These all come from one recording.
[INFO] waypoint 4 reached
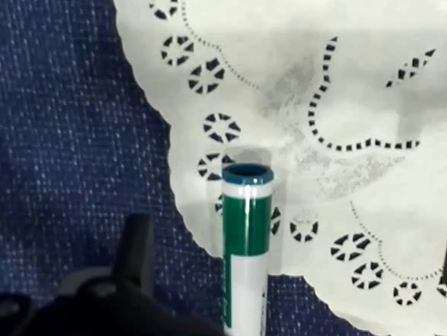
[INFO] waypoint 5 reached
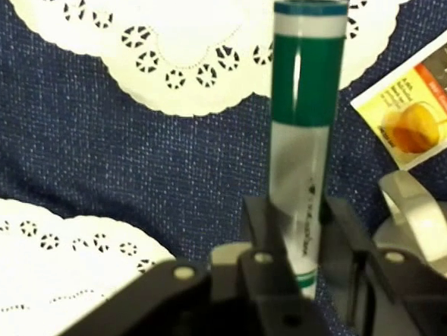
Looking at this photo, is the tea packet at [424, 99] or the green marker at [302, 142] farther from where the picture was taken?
the tea packet
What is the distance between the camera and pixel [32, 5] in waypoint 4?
20.3 cm
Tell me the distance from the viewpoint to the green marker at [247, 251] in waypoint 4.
21.3 cm
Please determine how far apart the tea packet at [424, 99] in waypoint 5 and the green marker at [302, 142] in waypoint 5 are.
18.8 cm
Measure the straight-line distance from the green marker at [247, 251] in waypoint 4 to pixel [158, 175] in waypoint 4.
4.6 cm
